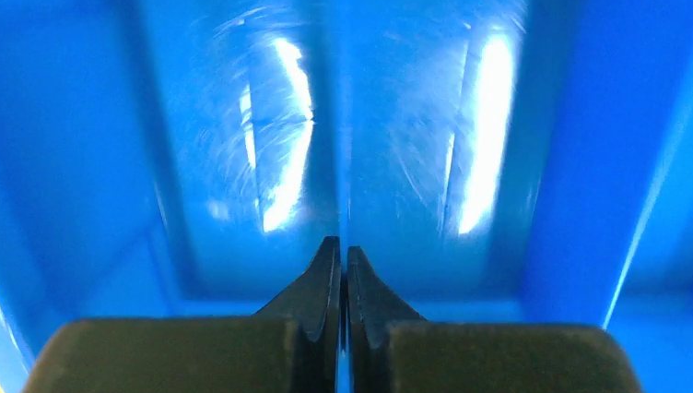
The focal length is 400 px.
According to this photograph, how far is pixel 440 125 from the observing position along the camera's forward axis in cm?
16.3

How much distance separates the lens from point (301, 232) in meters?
0.18

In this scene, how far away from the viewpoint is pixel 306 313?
80mm

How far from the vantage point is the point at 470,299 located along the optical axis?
196 millimetres

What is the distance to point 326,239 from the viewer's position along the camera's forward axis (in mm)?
146

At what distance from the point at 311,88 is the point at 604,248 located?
12.5 cm

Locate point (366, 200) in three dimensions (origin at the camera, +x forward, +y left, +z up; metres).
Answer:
(0.175, -0.009, -0.002)

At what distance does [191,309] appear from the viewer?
19.1cm

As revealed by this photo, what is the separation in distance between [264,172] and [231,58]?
0.05 meters

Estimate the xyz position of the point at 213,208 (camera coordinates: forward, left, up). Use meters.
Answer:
(0.177, 0.059, -0.005)

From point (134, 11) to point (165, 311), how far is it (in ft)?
0.41

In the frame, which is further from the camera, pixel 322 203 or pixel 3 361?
pixel 322 203

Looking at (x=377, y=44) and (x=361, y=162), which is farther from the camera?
(x=361, y=162)

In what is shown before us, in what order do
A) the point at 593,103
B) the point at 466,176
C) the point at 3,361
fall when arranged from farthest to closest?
1. the point at 466,176
2. the point at 593,103
3. the point at 3,361

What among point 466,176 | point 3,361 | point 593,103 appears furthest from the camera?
point 466,176

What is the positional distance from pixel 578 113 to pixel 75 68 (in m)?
0.18

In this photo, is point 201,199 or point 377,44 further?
point 201,199

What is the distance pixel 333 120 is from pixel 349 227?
0.160 feet

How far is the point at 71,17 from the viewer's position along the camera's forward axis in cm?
12.7

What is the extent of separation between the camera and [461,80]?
15.5 cm

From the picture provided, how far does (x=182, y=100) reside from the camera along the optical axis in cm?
15.7

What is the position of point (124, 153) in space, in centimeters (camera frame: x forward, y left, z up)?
(15.4, 8.7, 1.7)
